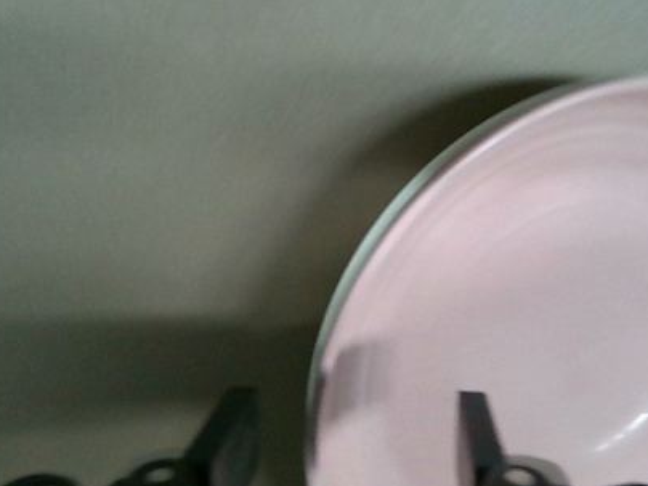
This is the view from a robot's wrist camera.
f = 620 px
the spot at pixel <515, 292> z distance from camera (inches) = 7.9
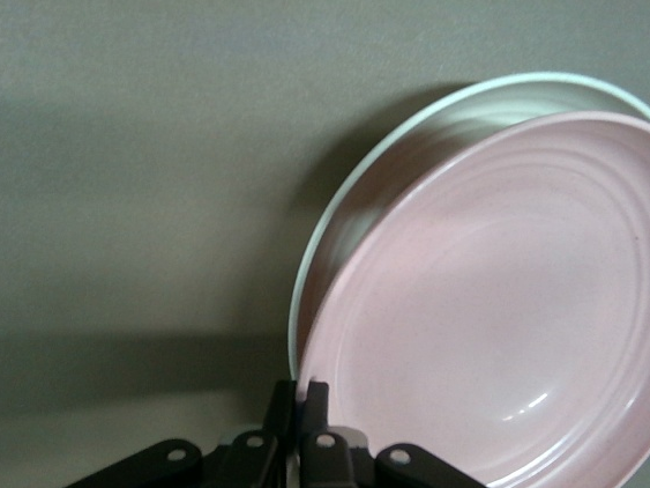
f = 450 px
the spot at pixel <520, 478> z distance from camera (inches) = 8.1
